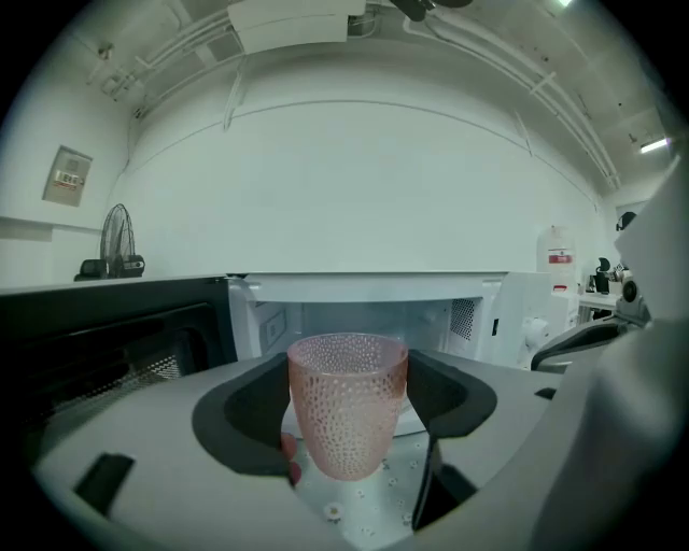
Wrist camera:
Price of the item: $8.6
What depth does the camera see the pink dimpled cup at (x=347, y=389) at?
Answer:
0.069 metres.
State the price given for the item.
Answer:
$8.6
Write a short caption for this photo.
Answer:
A gripper holds a pink textured cup in front of an open microwave.
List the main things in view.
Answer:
Pink cup, gripper, open microwave, fan, ceiling pipes
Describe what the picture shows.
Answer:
A wide-angle view shows a gripper holding a translucent pink cup before an open white microwave, with a fan and white walls in the background.
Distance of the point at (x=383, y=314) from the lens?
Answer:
0.434 metres.
